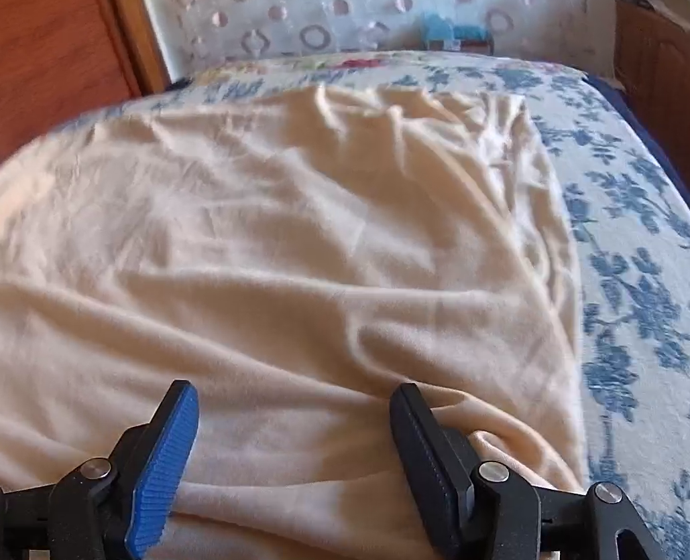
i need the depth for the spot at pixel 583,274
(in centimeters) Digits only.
16.6

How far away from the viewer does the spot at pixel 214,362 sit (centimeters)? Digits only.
14.1

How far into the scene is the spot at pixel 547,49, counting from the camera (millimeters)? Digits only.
1647

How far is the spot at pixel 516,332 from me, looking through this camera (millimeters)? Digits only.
128

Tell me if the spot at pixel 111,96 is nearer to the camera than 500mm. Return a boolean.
false

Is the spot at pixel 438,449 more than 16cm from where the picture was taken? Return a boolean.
false

